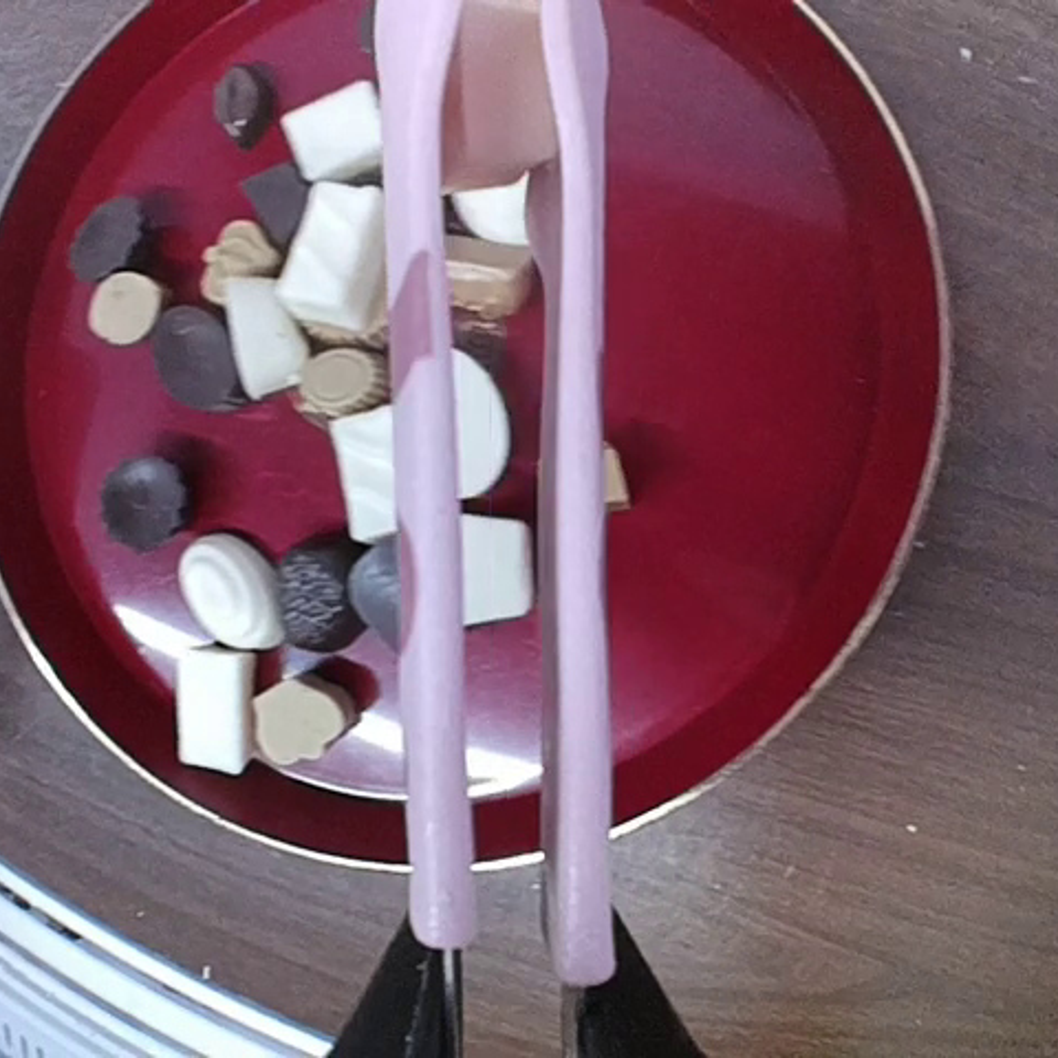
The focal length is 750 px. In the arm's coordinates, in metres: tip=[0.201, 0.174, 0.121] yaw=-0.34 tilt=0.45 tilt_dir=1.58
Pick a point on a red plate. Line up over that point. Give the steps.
Red plate: at (776, 292)
Spot straight below the gripper: (578, 720)
Gap right in the image ≈ 0.058 m
Gap up in the image ≈ 0.117 m
Image right, in the arm's axes = (cos(yaw), sin(yaw)) = (cos(-0.34), sin(-0.34)) = (0.943, -0.333)
Image up, in the arm's axes = (-sin(yaw), cos(yaw)) = (0.333, 0.943)
Move = gap right · image right + gap up · image up = 0.058 · (0.943, -0.333) + 0.117 · (0.333, 0.943) = (0.094, 0.091) m
Goal = tip + move = (0.201, 0.174) + (0.094, 0.091) = (0.295, 0.265) m
Distance to move = √(0.094² + 0.091²) = 0.131 m
Lined up to begin with (within 0.02 m)? 0.131 ≥ 0.02, so no
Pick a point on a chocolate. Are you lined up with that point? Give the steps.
Chocolate: at (192, 351)
Spot straight below the gripper: (578, 720)
Gap right in the image ≈ -0.105 m
Gap up in the image ≈ 0.106 m
Image right, in the arm's axes = (cos(yaw), sin(yaw)) = (cos(-0.34), sin(-0.34)) = (0.943, -0.333)
Image up, in the arm's axes = (-sin(yaw), cos(yaw)) = (0.333, 0.943)
Move = gap right · image right + gap up · image up = -0.105 · (0.943, -0.333) + 0.106 · (0.333, 0.943) = (-0.064, 0.135) m
Goal = tip + move = (0.201, 0.174) + (-0.064, 0.135) = (0.137, 0.309) m
Distance to move = √((-0.064)² + 0.135²) = 0.149 m
Lined up (within 0.02 m)? 0.149 ≥ 0.02, so no
